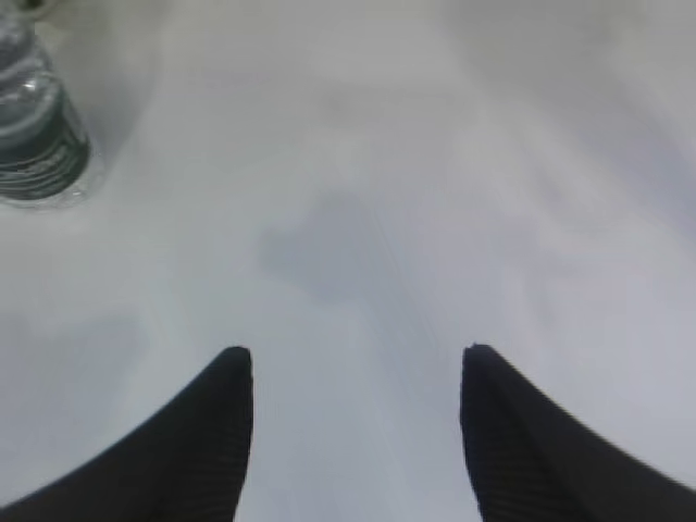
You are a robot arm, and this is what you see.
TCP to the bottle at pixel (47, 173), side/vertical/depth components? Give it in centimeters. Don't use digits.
Left fifteen centimetres, up one centimetre, forward fifteen centimetres.
